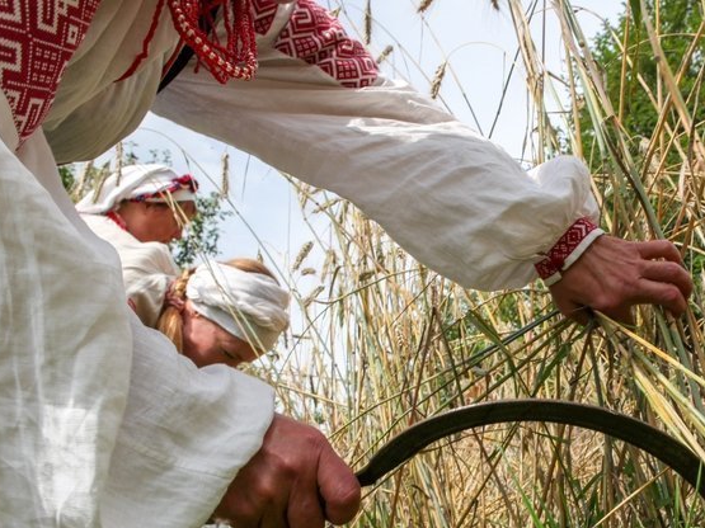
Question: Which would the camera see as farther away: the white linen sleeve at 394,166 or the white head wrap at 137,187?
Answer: the white head wrap

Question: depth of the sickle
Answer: about 1.48 m

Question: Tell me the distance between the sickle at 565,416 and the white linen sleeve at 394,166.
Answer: about 0.35 m

